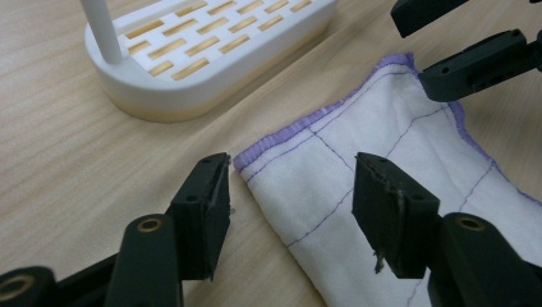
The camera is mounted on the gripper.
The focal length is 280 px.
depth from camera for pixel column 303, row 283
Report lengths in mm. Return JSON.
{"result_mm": 113}
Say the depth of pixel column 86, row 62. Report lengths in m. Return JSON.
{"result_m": 0.142}
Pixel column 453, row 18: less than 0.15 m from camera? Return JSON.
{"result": false}
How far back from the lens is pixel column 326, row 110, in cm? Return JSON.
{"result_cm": 15.2}
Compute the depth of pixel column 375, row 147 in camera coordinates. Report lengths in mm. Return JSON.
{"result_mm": 136}
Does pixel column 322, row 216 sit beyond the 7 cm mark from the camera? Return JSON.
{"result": true}
